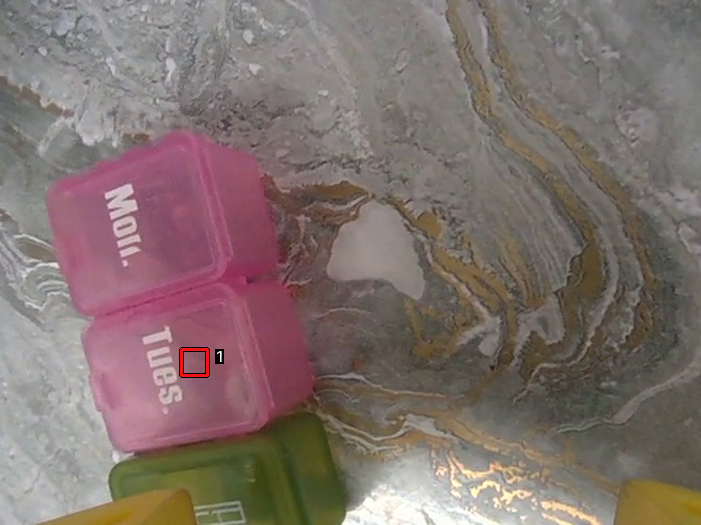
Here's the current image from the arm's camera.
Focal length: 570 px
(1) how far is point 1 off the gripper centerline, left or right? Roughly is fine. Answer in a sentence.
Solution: It's 4 centimeters left.
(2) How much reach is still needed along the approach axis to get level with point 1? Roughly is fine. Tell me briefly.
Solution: 2 centimeters more.
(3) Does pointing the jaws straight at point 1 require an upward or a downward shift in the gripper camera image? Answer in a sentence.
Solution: Go up.
